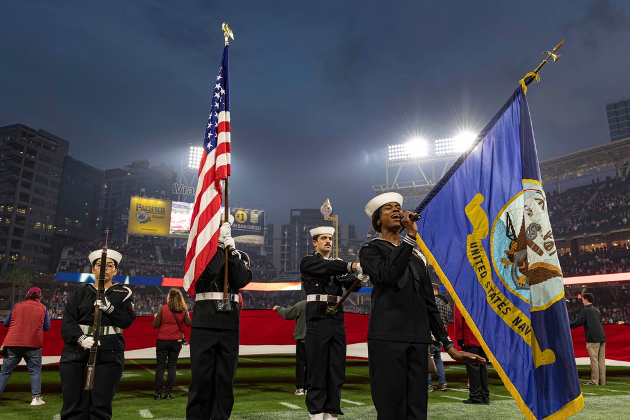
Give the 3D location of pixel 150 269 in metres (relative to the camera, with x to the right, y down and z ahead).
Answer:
(-20.25, 7.28, 57.22)

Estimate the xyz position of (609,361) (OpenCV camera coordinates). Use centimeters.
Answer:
(1032, 530, 1631)

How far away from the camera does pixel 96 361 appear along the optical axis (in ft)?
17.3

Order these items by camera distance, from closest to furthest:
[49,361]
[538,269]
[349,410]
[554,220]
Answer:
[538,269] < [349,410] < [49,361] < [554,220]

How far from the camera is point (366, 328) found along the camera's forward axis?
19297 millimetres

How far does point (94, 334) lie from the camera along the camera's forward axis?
16.9ft

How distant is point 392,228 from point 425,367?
3.80 feet

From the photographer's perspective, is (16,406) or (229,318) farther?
(16,406)

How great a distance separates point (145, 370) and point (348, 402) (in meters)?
8.20

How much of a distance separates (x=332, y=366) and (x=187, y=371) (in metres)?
8.84

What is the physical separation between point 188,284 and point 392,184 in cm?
4546

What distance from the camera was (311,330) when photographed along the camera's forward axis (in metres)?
6.74

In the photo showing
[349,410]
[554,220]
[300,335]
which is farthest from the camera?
[554,220]

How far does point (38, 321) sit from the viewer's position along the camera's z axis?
9172 millimetres

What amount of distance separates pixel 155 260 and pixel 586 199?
5392cm

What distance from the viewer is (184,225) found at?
5734 centimetres

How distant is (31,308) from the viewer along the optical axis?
9180 mm

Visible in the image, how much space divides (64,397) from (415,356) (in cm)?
404

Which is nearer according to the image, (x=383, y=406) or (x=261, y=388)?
(x=383, y=406)

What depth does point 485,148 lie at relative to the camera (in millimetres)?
5996

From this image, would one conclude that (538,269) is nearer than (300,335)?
Yes

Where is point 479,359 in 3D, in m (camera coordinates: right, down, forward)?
(1.23, 1.12, 3.48)

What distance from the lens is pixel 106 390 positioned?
17.3 ft
